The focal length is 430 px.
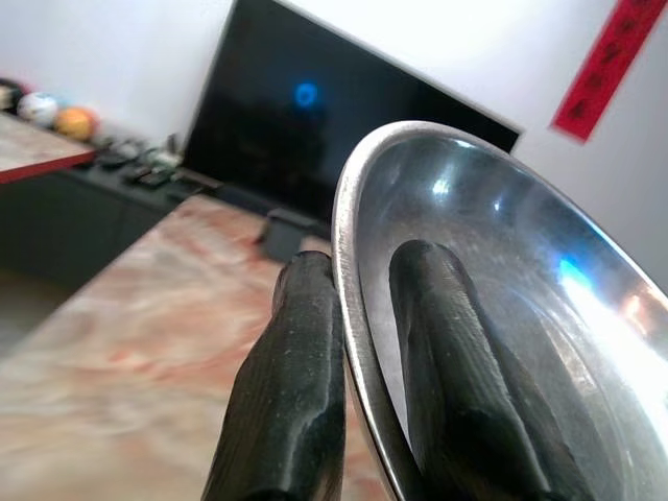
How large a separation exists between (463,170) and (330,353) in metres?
0.138

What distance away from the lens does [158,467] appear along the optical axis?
25.2 centimetres

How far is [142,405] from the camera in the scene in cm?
29.0

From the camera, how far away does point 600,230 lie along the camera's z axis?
201mm

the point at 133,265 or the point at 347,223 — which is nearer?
the point at 347,223

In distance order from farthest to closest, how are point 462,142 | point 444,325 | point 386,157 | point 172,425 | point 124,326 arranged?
point 124,326 > point 172,425 > point 462,142 > point 386,157 > point 444,325

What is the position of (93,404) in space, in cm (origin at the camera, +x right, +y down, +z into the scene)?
(-16.1, 10.1, 27.5)

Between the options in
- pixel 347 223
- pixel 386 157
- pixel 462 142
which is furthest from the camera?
pixel 462 142

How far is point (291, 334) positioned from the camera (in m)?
0.065

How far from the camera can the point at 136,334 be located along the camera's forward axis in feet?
1.182

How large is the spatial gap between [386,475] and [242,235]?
0.688 m

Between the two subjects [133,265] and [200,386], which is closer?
[200,386]

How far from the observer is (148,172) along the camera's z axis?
132.2 cm

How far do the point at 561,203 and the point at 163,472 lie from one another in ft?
0.871

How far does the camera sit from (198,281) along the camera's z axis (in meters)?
0.498

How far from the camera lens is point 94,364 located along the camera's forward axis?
0.308 meters

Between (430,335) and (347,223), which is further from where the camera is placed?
(347,223)

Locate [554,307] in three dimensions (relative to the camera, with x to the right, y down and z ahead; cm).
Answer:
(10.0, 2.6, 19.3)

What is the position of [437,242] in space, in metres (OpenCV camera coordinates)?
(0.040, -0.003, 0.172)

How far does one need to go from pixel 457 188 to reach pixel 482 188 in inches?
0.56

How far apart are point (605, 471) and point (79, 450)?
0.263 metres

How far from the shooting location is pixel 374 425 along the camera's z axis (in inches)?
2.67

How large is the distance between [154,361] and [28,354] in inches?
3.31
